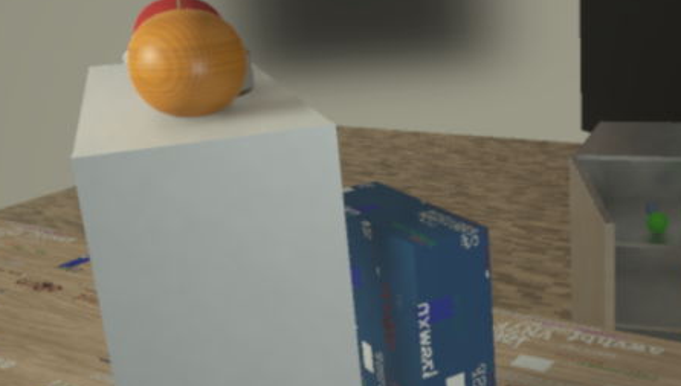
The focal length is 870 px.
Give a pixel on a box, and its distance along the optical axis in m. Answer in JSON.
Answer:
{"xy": [425, 348], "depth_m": 0.581}

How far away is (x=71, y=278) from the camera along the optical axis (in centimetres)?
121.3

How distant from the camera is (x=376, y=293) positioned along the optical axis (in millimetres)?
628

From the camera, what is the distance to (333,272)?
58.2 cm

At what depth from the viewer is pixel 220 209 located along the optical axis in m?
0.554

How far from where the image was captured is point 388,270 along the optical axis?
1.973 feet

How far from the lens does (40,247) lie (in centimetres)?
135.7

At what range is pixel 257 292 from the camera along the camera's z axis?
0.573m

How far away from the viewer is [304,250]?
22.58 inches
